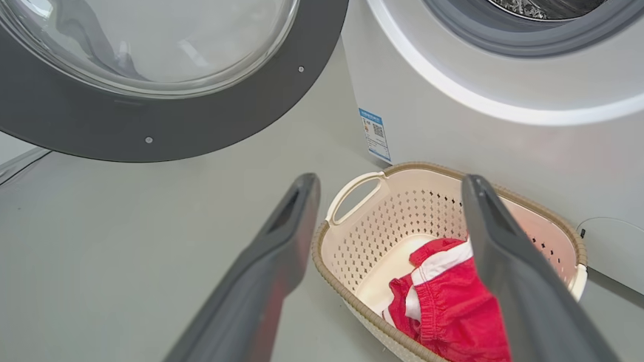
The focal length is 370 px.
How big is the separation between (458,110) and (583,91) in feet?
0.513

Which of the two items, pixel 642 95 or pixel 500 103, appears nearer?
pixel 642 95

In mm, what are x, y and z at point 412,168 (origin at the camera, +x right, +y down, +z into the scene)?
(129, -17, 512)

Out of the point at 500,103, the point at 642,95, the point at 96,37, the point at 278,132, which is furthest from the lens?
the point at 278,132

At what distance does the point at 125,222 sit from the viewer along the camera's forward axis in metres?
0.809

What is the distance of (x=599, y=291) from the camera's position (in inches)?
17.58

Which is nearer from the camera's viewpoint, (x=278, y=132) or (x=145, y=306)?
(x=145, y=306)

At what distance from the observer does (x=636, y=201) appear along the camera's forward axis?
33.8cm

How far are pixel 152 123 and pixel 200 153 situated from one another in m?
0.065

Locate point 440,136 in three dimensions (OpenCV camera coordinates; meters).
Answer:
(0.177, -0.066, 0.529)

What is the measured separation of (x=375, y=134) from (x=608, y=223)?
0.399 meters

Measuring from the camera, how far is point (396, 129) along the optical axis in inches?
24.11

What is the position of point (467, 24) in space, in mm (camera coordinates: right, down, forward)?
(172, -185, 401)

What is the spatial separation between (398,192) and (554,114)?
0.774 ft

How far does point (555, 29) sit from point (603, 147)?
0.130 m

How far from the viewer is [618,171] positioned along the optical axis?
33.4cm

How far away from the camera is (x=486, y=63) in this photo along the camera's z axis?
0.411 m

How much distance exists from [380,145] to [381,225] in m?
0.200

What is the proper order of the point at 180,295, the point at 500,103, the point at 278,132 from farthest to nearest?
the point at 278,132
the point at 180,295
the point at 500,103

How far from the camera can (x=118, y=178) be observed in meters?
0.941

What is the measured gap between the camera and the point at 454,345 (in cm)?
36.5

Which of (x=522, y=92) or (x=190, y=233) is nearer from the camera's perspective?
(x=522, y=92)

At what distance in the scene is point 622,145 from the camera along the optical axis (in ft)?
1.032
